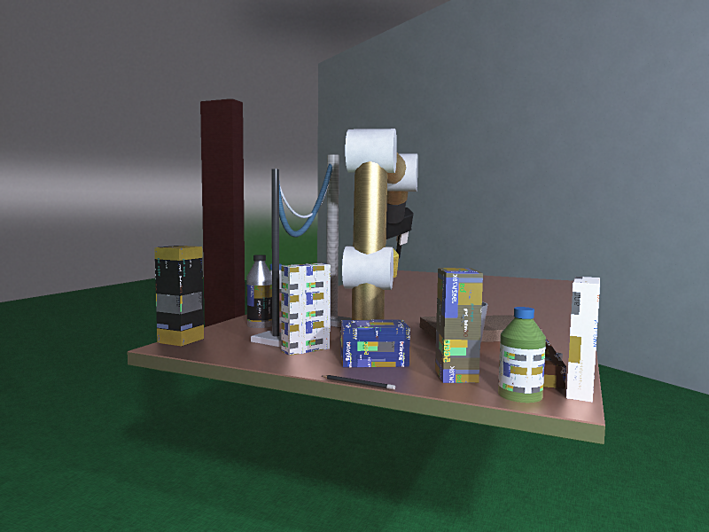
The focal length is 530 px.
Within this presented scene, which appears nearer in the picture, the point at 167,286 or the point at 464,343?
the point at 464,343

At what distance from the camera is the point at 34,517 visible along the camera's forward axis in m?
1.530

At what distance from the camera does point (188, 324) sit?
111.4cm

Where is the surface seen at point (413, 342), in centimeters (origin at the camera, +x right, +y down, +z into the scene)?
(12.9, 16.8, 115.2)

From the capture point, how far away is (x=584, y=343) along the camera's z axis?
80.1cm

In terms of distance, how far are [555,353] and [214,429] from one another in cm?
160.8

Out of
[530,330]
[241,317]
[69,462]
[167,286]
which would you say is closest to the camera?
[530,330]

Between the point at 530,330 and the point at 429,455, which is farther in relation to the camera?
the point at 429,455

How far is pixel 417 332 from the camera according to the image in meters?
1.253

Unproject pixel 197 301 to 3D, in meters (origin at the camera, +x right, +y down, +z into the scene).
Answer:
(-0.339, 0.077, 1.136)

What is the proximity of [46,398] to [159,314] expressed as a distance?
1783 mm

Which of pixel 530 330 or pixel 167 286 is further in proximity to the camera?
pixel 167 286

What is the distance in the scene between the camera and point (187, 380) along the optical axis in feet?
9.007

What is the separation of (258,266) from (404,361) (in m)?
0.474

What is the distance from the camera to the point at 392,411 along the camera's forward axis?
2359 millimetres

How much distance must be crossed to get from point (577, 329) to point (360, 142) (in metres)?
0.538

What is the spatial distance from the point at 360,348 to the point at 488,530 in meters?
0.879

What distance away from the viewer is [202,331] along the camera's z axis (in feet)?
3.796

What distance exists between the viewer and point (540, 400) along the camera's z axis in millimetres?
809

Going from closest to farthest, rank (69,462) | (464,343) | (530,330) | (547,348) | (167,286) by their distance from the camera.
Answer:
(530,330)
(464,343)
(547,348)
(167,286)
(69,462)

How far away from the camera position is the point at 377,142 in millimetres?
1051

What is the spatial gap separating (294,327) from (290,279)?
96 millimetres

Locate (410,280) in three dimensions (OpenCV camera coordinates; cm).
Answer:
(23.0, 6.0, 215.4)
